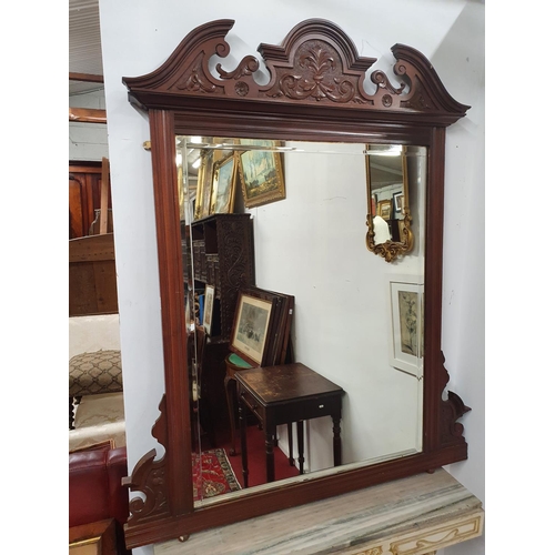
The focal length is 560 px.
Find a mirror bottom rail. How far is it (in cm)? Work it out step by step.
Location: (291, 496)
Endpoints: (128, 536), (464, 453)
Size in the image = √((464 − 128)² + (536 − 453)²) = 346 px
Physical size ≈ 121.1 cm
Distance from the camera = focal length × physical size ÷ size in the image = 560 × 121.1 ÷ 346 = 196.0 cm
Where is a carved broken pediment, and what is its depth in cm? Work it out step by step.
Location: (296, 76)
Endpoints: (123, 79), (466, 109)
Size in the image = √((466 − 123)² + (109 − 79)²) = 344 px
Physical size ≈ 113.0 cm
Distance from the camera = focal length × physical size ÷ size in the image = 560 × 113.0 ÷ 344 = 184.0 cm
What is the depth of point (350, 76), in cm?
189.9
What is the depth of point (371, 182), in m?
2.095
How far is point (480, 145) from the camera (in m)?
2.094
